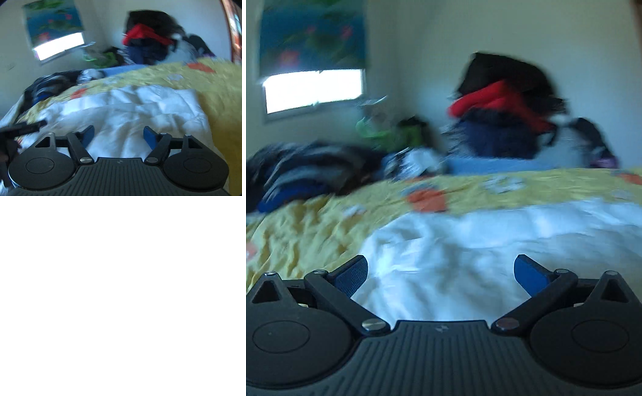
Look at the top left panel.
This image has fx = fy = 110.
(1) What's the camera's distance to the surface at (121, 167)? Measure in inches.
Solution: approximately 2.0 inches
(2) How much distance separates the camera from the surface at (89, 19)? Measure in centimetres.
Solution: approximately 203.9 centimetres
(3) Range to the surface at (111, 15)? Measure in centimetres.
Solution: approximately 195.5 centimetres
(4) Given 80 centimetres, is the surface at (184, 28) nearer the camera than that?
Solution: no
